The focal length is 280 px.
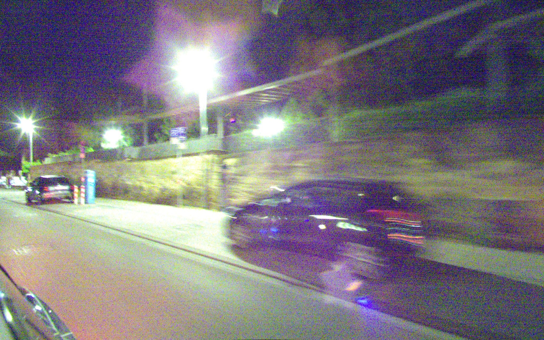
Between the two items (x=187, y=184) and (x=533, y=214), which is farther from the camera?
(x=187, y=184)

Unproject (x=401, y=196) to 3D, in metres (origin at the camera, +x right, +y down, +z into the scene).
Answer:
(1.96, 0.39, 4.13)

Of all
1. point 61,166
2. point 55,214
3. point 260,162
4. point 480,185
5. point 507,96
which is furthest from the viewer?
point 61,166

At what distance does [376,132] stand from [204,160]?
23.2ft

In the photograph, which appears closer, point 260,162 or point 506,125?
point 506,125

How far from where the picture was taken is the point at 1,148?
155 ft

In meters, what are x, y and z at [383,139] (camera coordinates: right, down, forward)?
(3.24, -0.79, 7.90)

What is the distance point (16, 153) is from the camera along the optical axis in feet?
161

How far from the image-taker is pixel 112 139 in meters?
29.4

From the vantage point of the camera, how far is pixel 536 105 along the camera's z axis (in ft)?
24.2

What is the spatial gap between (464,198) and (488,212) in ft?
2.10

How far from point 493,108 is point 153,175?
48.4 ft

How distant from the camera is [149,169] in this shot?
619 inches

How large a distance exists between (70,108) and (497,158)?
161ft

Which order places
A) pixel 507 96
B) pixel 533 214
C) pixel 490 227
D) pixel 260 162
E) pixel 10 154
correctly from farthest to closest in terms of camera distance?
1. pixel 10 154
2. pixel 260 162
3. pixel 507 96
4. pixel 490 227
5. pixel 533 214

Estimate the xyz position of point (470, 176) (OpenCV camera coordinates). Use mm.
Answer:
(4660, 167, 6513)

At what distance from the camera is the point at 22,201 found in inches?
697

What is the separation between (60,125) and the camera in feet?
123

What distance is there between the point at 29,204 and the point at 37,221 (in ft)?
27.7

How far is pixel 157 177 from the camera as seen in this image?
49.8ft

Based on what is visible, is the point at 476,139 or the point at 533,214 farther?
the point at 476,139

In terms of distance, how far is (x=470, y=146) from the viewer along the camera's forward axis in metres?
6.58

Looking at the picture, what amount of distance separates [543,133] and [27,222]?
569 inches
